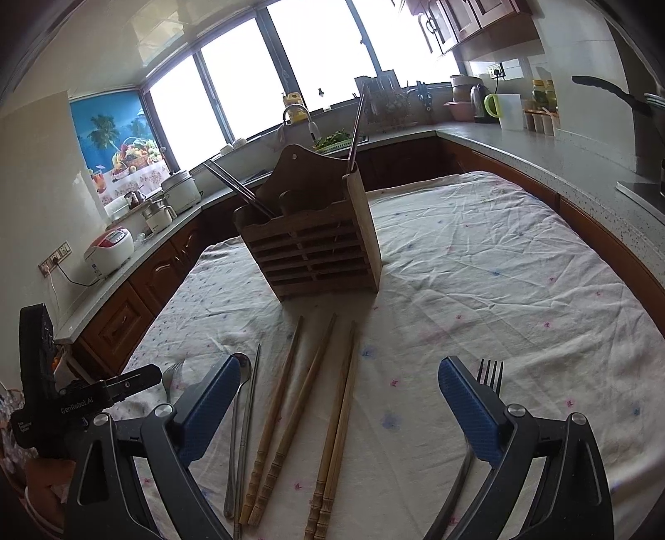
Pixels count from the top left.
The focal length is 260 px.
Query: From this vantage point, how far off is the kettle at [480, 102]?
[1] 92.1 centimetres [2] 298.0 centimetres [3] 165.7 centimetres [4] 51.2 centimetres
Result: [1]
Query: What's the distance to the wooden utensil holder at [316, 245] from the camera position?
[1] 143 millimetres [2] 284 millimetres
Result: [2]
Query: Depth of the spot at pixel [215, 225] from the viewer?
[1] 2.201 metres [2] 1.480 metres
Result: [2]
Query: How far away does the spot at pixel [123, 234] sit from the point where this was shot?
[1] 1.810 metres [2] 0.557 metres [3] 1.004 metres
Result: [3]
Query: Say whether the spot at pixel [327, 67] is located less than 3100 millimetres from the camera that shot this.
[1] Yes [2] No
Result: [1]
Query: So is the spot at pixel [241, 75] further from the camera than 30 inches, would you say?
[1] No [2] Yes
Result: [2]
